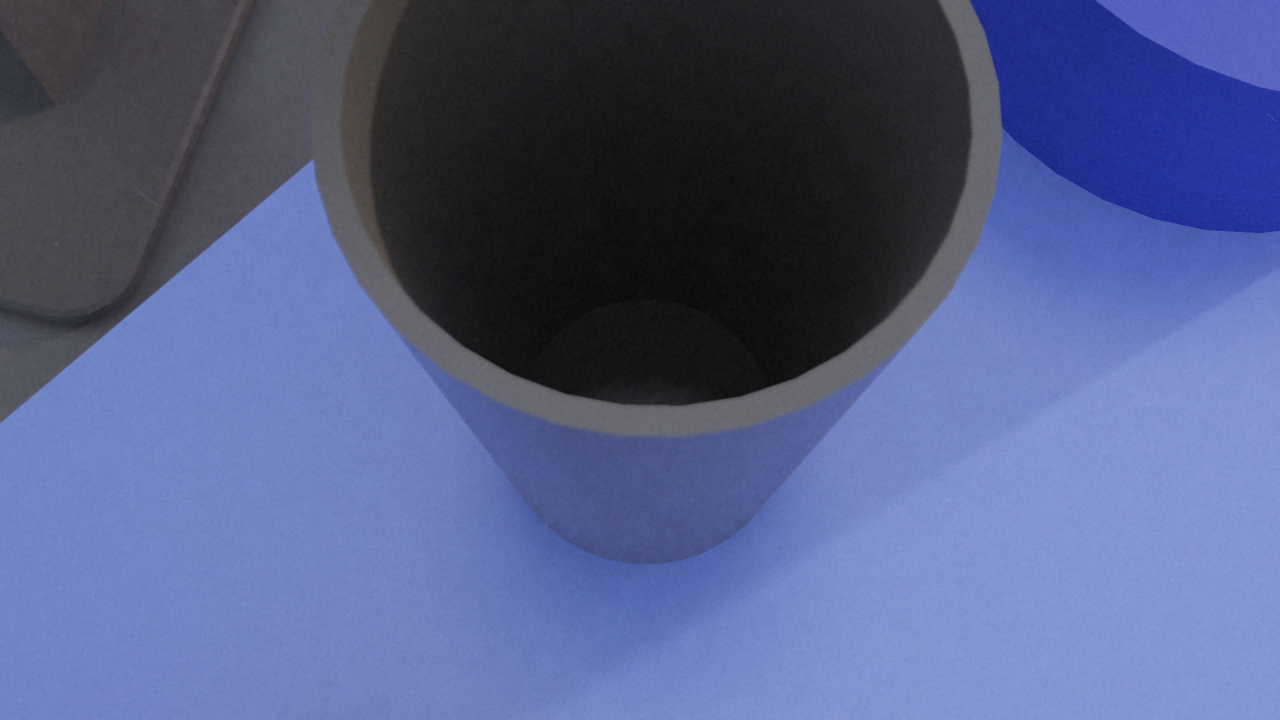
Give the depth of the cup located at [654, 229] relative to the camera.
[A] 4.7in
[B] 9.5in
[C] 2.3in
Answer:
[B]
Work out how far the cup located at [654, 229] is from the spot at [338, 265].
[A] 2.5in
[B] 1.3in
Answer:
[A]
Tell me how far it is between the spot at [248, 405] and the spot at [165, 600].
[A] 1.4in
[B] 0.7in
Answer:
[A]
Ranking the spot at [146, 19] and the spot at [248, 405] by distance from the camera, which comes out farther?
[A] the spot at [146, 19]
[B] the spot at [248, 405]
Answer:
[A]
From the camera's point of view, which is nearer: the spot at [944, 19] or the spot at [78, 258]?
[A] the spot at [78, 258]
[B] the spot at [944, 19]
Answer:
[B]
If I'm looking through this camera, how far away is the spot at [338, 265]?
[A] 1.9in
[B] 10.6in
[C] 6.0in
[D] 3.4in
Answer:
[B]
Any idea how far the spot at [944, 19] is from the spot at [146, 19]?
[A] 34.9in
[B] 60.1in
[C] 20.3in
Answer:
[C]
